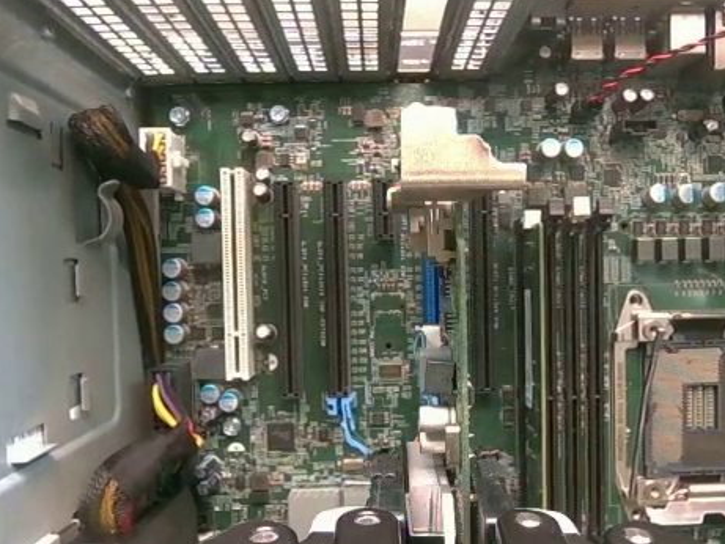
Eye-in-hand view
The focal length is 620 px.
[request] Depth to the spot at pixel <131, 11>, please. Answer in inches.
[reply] Approximately 8 in
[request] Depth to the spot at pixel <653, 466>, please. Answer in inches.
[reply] Approximately 10 in
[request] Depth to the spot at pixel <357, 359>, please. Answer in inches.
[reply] Approximately 10 in
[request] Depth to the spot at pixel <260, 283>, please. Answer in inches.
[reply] Approximately 10 in
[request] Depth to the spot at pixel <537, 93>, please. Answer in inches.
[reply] Approximately 10 in
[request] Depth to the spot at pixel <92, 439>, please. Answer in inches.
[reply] Approximately 9 in
